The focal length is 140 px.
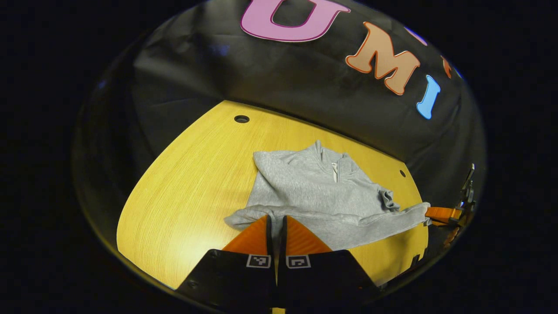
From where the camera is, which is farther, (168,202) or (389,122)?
(389,122)

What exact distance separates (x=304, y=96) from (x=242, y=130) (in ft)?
0.771

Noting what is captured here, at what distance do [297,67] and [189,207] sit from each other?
0.476 meters

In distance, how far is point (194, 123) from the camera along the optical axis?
1.242 ft

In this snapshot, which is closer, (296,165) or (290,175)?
(290,175)

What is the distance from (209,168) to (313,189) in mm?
229

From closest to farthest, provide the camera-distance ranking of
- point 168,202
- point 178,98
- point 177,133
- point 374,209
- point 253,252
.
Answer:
point 253,252 < point 168,202 < point 374,209 < point 178,98 < point 177,133

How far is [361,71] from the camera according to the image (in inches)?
11.48

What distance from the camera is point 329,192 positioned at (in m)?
0.278

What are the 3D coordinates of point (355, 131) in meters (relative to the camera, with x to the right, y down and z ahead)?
(0.311, -0.123, 0.493)

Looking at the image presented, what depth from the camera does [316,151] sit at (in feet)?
1.297

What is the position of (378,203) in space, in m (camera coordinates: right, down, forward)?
(0.270, 0.136, 0.290)

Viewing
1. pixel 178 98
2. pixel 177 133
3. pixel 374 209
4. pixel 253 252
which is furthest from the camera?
pixel 177 133

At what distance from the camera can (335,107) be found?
41.7 centimetres

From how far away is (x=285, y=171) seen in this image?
0.288 metres

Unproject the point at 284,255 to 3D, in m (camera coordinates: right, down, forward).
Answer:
(0.003, 0.074, 0.073)

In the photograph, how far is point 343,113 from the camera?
0.431 metres

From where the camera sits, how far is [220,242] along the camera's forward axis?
0.592 ft

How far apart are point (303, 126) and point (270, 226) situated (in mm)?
471

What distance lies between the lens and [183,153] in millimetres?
288

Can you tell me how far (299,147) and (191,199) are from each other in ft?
1.092

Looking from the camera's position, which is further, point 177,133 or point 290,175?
point 177,133

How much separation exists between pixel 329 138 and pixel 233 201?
17.08 inches
